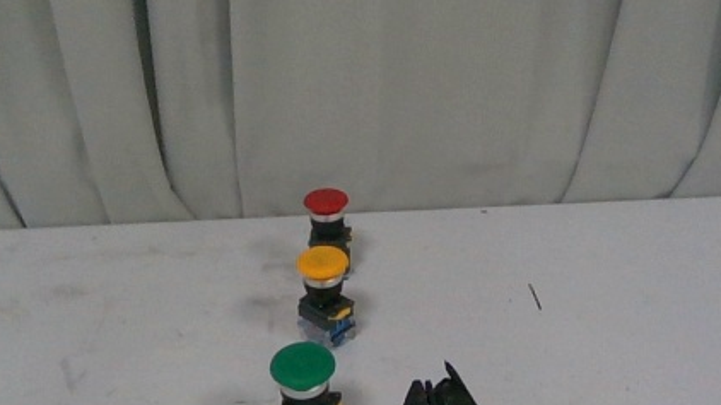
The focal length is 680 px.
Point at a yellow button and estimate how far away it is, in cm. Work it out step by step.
Pixel: (322, 262)
Opposite edges: (298, 264), (347, 264)
Size in the image = 347 - 298 = 49 px
Physical size ≈ 3.6 cm
Depth = focal length × physical size / size in the image = 680 × 3.6 / 49 = 50.0 cm
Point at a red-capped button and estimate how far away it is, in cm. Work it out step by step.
Pixel: (322, 202)
Opposite edges: (304, 201), (347, 201)
Size in the image = 347 - 304 = 43 px
Physical size ≈ 3.6 cm
Depth = focal length × physical size / size in the image = 680 × 3.6 / 43 = 56.9 cm
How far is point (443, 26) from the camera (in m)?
0.589
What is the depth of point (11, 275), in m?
0.629
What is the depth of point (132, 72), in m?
0.595
